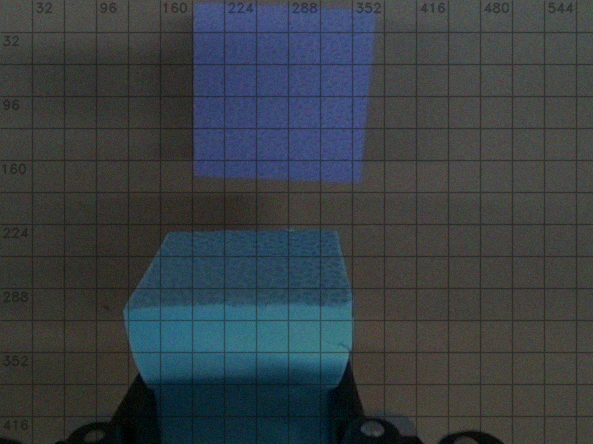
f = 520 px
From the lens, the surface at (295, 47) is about 6.7 inches away.
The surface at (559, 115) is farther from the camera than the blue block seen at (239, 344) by 4.2 inches.
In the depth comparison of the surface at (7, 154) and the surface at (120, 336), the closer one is the surface at (7, 154).
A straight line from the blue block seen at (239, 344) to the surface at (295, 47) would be 3.8 inches long.
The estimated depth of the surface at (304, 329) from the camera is 5.2 inches.
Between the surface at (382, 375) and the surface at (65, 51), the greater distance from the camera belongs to the surface at (382, 375).
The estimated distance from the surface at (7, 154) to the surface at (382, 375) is 8.8 inches.
